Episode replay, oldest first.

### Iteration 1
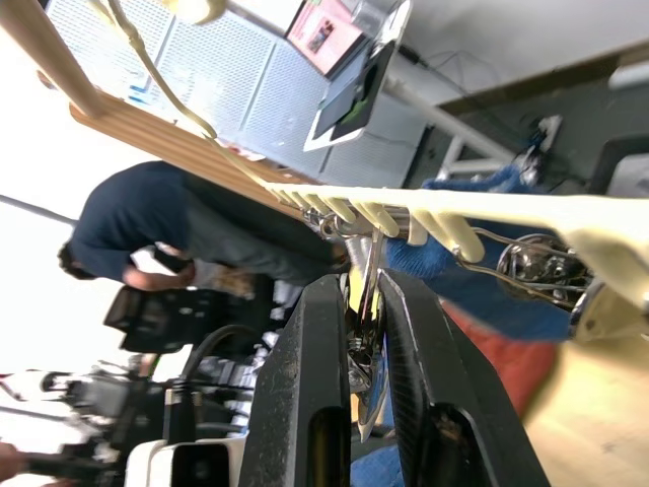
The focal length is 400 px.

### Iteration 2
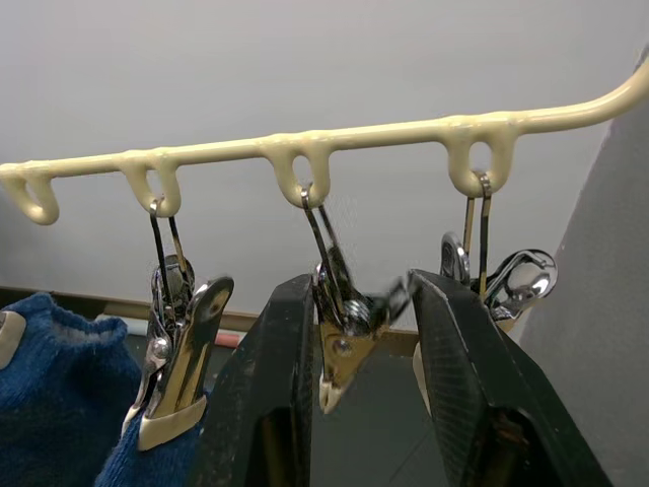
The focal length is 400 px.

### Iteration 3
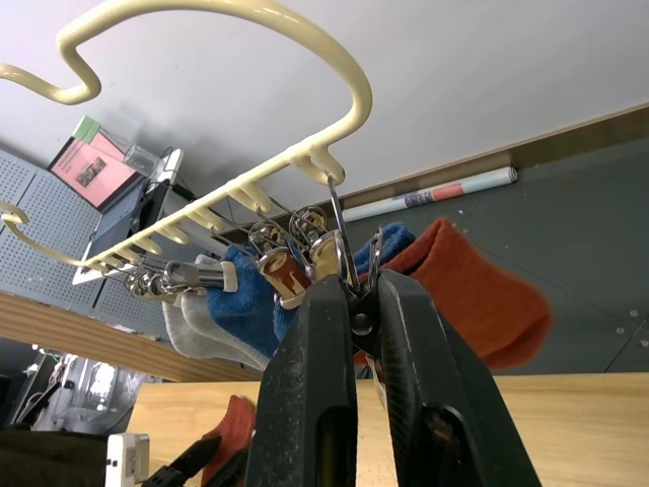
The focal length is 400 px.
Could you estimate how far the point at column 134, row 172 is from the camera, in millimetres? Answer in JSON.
{"answer_mm": 1332}
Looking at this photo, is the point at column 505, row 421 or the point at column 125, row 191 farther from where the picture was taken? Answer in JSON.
{"answer": "point at column 125, row 191"}
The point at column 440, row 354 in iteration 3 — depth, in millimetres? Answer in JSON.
{"answer_mm": 68}
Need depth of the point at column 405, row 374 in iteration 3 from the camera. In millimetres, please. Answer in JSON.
{"answer_mm": 68}
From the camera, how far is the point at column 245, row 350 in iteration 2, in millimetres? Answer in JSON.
{"answer_mm": 72}
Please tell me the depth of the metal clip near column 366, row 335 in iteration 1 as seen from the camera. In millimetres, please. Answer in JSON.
{"answer_mm": 97}
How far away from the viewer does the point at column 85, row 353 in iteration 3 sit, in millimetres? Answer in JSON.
{"answer_mm": 531}
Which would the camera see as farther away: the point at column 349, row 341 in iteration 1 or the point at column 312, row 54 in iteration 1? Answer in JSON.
{"answer": "point at column 312, row 54 in iteration 1"}
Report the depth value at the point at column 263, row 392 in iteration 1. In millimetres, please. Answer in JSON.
{"answer_mm": 65}
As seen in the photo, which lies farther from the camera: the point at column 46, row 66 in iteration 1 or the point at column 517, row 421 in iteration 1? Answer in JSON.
{"answer": "point at column 46, row 66 in iteration 1"}
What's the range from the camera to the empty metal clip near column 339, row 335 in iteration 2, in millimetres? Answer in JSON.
{"answer_mm": 110}
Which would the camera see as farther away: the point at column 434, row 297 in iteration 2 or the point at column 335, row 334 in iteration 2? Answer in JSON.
{"answer": "point at column 335, row 334 in iteration 2"}
